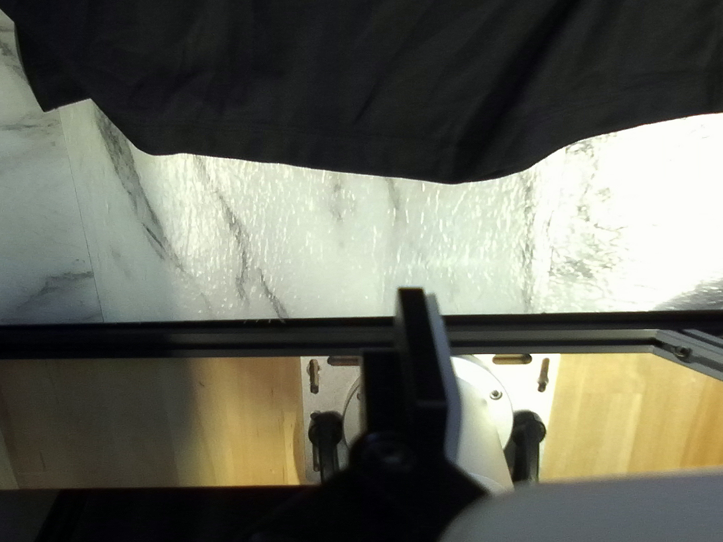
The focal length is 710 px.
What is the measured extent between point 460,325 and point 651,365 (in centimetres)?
14.6

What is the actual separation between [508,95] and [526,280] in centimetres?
12.6

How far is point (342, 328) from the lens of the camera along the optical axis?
50.2 cm

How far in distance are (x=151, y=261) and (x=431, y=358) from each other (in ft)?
1.276

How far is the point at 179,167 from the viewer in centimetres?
45.2

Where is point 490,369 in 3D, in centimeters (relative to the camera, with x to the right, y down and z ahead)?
(9.5, 7.3, 53.5)

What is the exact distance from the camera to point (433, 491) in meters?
0.099

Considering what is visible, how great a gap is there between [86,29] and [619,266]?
0.358 meters

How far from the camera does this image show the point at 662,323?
19.94 inches

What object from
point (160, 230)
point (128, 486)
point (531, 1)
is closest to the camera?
point (531, 1)

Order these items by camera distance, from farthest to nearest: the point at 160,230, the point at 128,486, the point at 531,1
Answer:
the point at 128,486 > the point at 160,230 > the point at 531,1

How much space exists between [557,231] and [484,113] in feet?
0.314

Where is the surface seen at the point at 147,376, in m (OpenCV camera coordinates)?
(-0.159, 0.079, 0.530)

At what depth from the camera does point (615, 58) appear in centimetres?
42.6

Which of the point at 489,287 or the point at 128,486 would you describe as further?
the point at 128,486

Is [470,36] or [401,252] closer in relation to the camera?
[470,36]

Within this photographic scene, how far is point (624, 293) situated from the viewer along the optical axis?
500mm

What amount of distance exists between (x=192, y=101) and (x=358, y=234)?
0.433 ft

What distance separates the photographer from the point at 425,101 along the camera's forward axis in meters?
0.434

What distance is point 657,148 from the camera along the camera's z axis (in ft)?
1.496

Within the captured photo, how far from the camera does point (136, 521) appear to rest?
84.1cm

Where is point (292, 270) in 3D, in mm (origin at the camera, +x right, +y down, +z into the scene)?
(-46, 0, 486)

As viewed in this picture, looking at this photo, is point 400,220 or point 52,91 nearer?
point 52,91
